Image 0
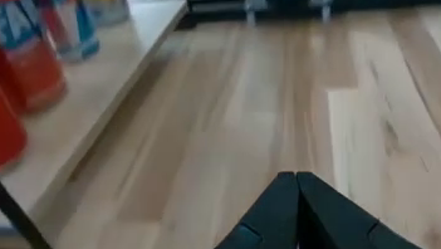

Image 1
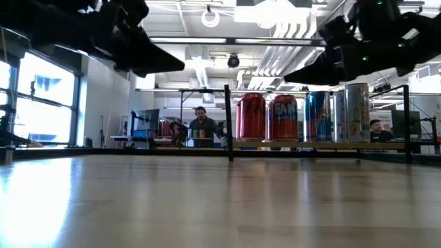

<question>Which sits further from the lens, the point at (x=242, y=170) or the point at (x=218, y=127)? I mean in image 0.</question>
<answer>The point at (x=218, y=127)</answer>
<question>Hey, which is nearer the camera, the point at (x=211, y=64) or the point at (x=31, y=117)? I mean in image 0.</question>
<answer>The point at (x=31, y=117)</answer>
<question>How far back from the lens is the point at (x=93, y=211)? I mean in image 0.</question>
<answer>33.9 cm</answer>
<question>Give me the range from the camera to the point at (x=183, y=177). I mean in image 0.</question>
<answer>35.2 cm</answer>
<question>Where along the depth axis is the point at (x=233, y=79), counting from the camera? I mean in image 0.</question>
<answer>47.2 cm</answer>
